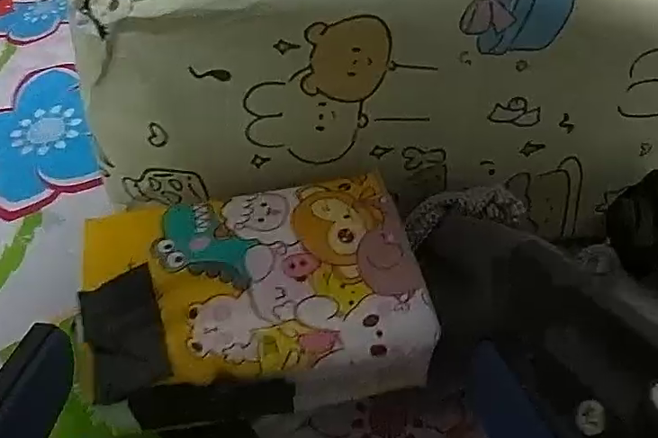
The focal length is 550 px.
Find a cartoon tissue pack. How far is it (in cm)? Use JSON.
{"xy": [283, 299], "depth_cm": 11.3}
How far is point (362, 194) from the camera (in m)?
0.132
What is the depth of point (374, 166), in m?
0.147
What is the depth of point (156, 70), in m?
0.118
